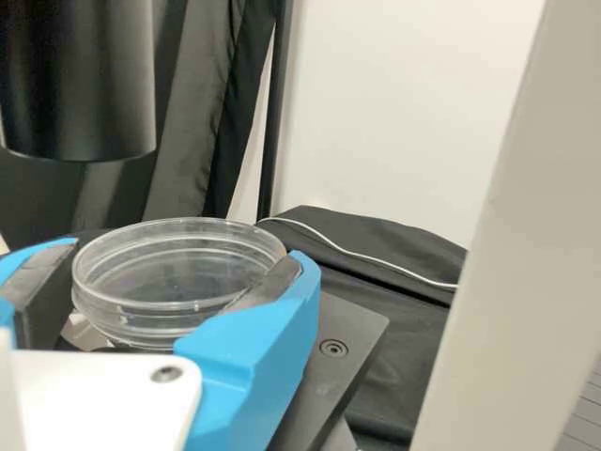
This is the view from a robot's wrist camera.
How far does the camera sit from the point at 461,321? 9.8cm
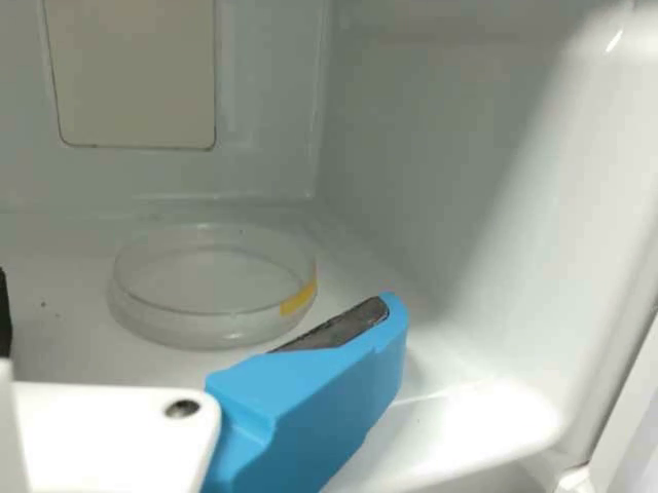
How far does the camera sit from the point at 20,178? 31.6cm
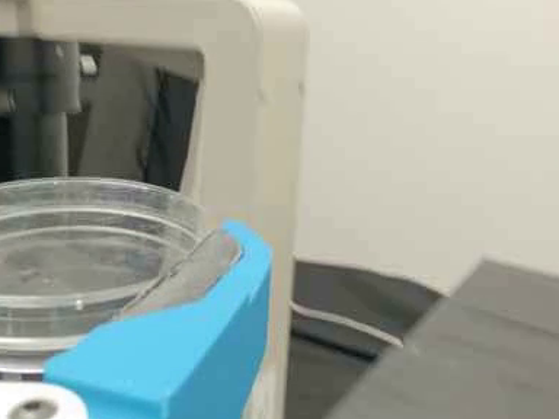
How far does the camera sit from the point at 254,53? 21.7cm
